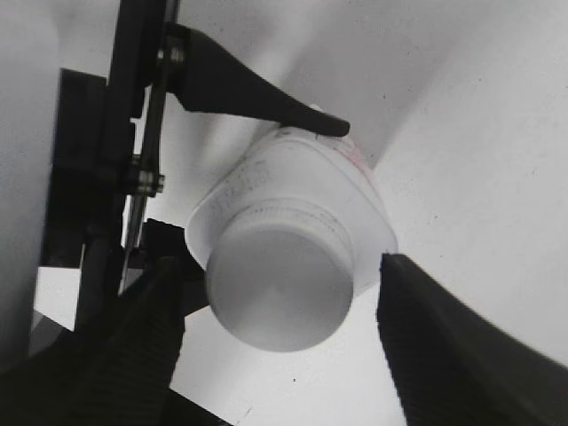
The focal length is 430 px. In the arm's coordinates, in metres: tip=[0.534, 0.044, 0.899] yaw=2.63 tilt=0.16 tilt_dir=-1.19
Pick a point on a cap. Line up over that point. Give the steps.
Cap: pixel (280, 284)
Spot straight below the gripper: (281, 288)
Gap right in the image ≈ -0.001 m
Gap up in the image ≈ 0.003 m
Image right, in the arm's axes = (cos(yaw), sin(yaw)) = (cos(2.63), sin(2.63)) = (-0.872, 0.490)
Image up, in the arm's axes = (-sin(yaw), cos(yaw)) = (-0.490, -0.872)
Move = gap right · image right + gap up · image up = -0.001 · (-0.872, 0.490) + 0.003 · (-0.490, -0.872) = (-0.001, -0.003) m
Goal = tip + move = (0.534, 0.044) + (-0.001, -0.003) = (0.533, 0.041) m
Length of the move = √((-0.001)² + (-0.003)²) = 0.003 m
Lined up to begin with (within 0.02 m)? 0.003 < 0.02, so yes
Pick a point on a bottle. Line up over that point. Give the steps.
Bottle: pixel (294, 178)
Spot straight below the gripper: (281, 288)
Gap right in the image ≈ 0.001 m
Gap up in the image ≈ 0.026 m
Image right, in the arm's axes = (cos(yaw), sin(yaw)) = (cos(2.63), sin(2.63)) = (-0.872, 0.490)
Image up, in the arm's axes = (-sin(yaw), cos(yaw)) = (-0.490, -0.872)
Move = gap right · image right + gap up · image up = 0.001 · (-0.872, 0.490) + 0.026 · (-0.490, -0.872) = (-0.014, -0.022) m
Goal = tip + move = (0.534, 0.044) + (-0.014, -0.022) = (0.520, 0.022) m
Length of the move = √((-0.014)² + (-0.022)²) = 0.026 m
Lined up to begin with (within 0.02 m)? 0.026 ≥ 0.02, so no
